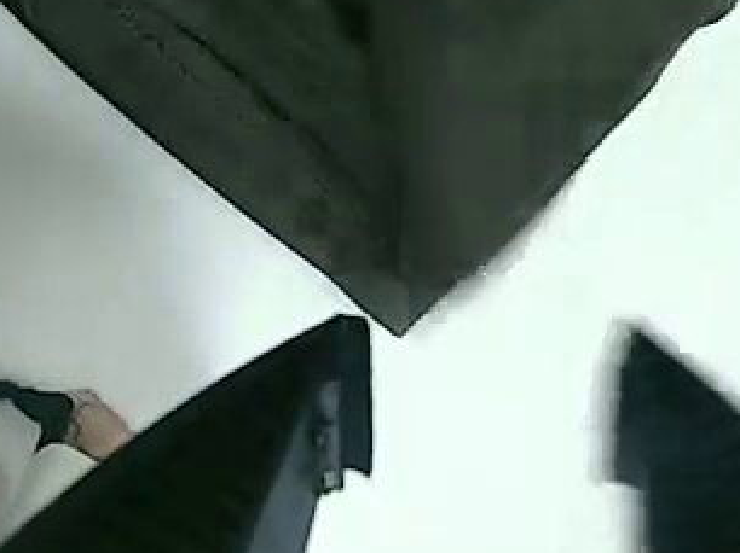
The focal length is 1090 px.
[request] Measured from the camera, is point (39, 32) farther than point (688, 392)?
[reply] yes
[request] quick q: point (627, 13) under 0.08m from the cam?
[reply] no
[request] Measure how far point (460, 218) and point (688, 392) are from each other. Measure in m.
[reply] 0.087
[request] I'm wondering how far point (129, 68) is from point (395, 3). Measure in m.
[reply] 0.048
